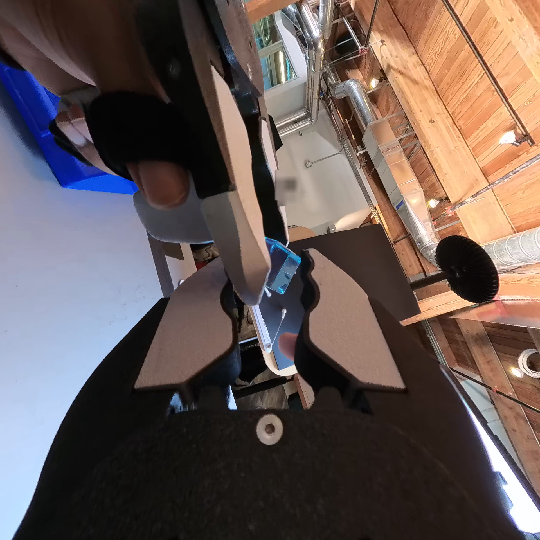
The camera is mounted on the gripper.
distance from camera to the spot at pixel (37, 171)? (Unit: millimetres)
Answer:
approximately 294mm
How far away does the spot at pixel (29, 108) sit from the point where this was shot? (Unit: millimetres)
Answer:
approximately 280mm
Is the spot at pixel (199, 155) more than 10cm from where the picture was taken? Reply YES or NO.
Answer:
NO
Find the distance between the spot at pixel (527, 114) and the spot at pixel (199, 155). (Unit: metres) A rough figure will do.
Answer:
approximately 3.39m
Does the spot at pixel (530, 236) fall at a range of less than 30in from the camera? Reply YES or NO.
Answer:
NO
